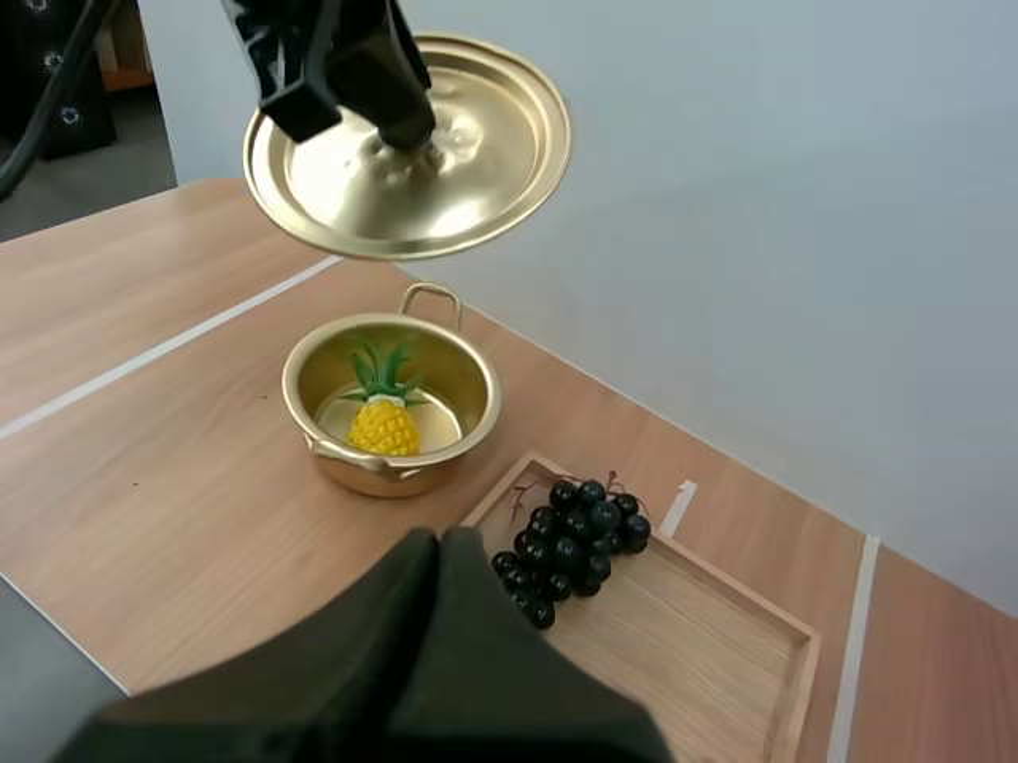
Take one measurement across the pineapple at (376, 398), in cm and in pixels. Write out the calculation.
Real size ≈ 6.7 cm
Edge pixels: (342, 396), (422, 401)
Apparent size = √((422 - 342)² + (401 - 396)²) = 80 px
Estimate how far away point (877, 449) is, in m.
0.510
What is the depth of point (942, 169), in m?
0.388
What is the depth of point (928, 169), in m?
0.392
